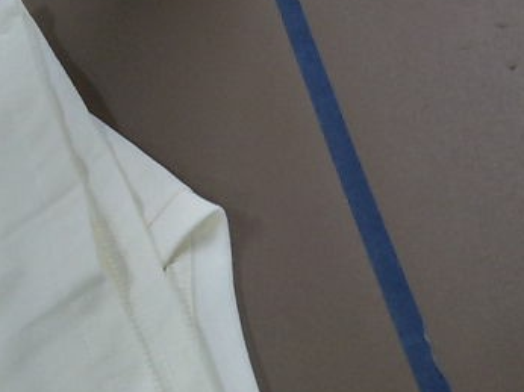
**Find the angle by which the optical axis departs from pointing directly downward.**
approx. 33 degrees

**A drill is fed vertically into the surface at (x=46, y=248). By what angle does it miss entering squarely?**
approx. 2 degrees

